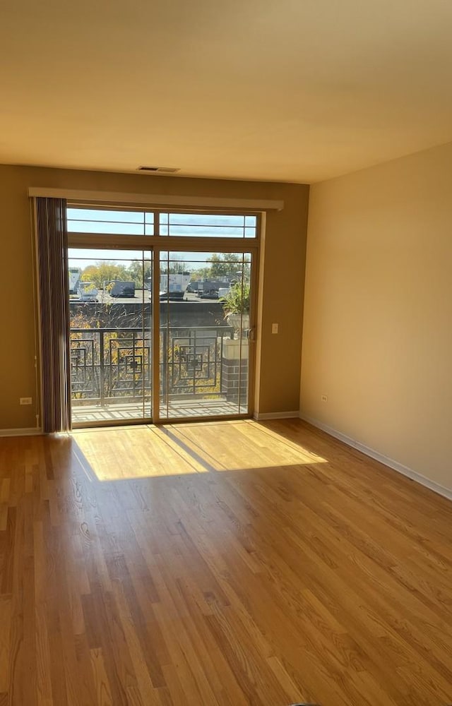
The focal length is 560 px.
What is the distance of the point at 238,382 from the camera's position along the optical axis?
21.0 ft

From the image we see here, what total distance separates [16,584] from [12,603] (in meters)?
0.18

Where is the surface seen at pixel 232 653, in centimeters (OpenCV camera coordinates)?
(3, 136, 252)

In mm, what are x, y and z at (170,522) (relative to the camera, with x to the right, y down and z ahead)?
(-378, 1157, 3797)

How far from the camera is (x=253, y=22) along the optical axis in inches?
82.4

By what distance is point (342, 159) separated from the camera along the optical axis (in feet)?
15.4

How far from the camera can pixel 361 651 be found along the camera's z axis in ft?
8.38

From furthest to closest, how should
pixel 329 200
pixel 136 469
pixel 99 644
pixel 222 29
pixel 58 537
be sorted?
1. pixel 329 200
2. pixel 136 469
3. pixel 58 537
4. pixel 99 644
5. pixel 222 29

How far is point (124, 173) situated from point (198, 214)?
0.89 m

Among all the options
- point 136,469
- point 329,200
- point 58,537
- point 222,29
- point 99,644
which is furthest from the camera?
point 329,200

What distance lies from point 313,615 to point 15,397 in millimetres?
3823

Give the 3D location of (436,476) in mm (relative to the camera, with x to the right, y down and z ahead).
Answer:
(1662, 980, 4406)

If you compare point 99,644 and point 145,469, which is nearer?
point 99,644

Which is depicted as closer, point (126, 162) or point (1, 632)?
point (1, 632)

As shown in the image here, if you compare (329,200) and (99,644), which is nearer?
(99,644)

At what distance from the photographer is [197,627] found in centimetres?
269

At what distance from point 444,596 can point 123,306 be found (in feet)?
13.3

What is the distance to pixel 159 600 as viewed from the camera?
9.53 feet

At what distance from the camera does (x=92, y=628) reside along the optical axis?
105 inches

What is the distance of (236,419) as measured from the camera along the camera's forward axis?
6.45 m

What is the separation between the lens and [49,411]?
5586mm

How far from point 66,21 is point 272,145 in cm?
227

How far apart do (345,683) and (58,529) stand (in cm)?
208
